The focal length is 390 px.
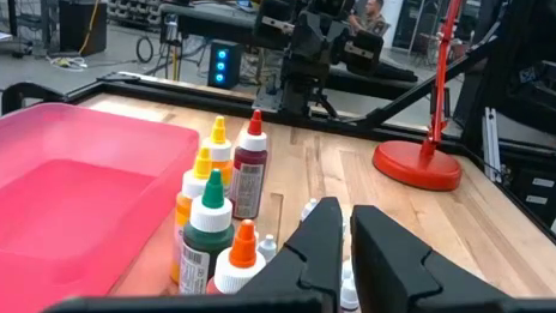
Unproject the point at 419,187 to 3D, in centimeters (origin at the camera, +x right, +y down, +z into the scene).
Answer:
(22.0, 4.8, 58.1)

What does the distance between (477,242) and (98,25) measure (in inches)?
162.45

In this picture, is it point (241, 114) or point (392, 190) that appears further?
point (241, 114)

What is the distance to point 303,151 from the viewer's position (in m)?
0.638

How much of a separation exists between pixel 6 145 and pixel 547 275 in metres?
0.608

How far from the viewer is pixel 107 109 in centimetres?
68.3

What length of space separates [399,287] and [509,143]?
82.7cm

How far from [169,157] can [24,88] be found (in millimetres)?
298

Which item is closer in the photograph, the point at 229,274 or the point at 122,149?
the point at 229,274

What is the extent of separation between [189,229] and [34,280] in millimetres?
103

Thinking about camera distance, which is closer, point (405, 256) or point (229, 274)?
point (405, 256)

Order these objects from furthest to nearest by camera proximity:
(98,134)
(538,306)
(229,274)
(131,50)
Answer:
1. (131,50)
2. (98,134)
3. (229,274)
4. (538,306)

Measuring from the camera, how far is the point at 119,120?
1.608ft

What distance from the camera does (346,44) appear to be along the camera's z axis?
588mm

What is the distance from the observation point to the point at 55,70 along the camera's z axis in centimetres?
337.7

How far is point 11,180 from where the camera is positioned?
0.449 m

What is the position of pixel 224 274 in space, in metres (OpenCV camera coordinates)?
(-0.029, 0.065, 0.220)

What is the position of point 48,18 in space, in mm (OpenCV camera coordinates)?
(-2067, -1252, 3673)

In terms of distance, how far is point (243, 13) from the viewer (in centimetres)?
107.3

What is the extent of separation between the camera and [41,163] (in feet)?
1.605

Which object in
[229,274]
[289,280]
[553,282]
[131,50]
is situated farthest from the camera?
[131,50]

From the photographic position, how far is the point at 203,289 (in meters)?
0.281

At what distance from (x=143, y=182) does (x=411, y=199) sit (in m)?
0.359
